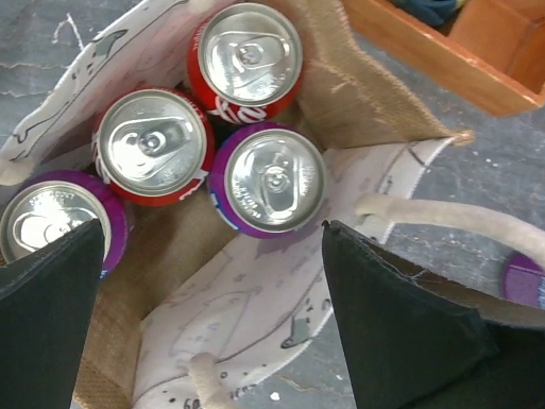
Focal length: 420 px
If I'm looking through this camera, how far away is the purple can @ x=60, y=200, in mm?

204mm

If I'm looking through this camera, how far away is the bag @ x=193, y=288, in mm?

303mm

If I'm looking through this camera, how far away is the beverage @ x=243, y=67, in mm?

213mm

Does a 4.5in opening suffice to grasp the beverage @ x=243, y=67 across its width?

yes

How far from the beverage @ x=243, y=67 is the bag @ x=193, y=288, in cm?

16.5cm

